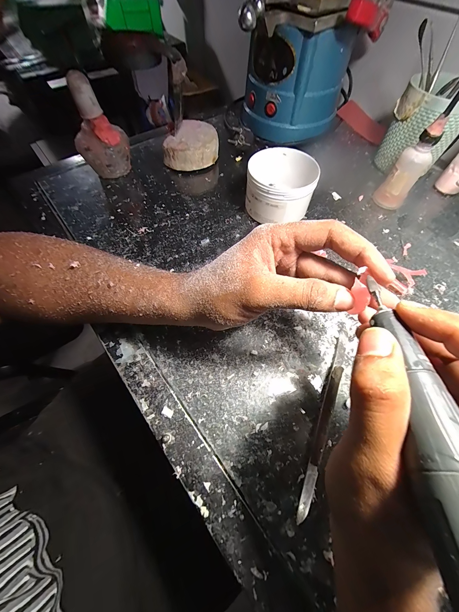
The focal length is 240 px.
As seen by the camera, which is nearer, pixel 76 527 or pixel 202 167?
pixel 76 527

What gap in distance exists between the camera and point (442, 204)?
1.216ft

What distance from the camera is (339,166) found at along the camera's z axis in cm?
41.8

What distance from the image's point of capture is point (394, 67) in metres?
0.454

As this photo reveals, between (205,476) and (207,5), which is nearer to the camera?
(205,476)

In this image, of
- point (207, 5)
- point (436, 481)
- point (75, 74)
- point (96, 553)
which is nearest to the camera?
point (436, 481)

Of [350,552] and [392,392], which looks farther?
[350,552]

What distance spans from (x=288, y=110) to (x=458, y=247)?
32.9 centimetres

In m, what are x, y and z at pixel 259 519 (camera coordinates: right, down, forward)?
(0.023, 0.168, 0.187)

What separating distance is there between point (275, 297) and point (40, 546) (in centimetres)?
30.4

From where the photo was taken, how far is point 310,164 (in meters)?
0.345

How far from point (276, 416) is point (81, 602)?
0.789 ft

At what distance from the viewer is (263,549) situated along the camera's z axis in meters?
0.177

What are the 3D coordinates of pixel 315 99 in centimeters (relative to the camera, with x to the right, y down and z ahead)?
(13.9, -33.2, 38.4)

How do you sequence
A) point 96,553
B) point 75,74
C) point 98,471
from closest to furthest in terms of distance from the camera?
point 96,553 < point 75,74 < point 98,471

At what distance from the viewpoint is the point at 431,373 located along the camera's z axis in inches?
4.04

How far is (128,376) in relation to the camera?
236 millimetres

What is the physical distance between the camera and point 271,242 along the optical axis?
0.169 m

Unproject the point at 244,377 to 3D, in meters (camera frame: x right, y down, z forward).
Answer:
(0.015, 0.071, 0.235)

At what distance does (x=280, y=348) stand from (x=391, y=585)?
16.6 cm

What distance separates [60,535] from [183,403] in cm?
18.5

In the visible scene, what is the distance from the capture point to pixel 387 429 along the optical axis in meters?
0.094

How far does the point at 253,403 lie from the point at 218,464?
58 millimetres
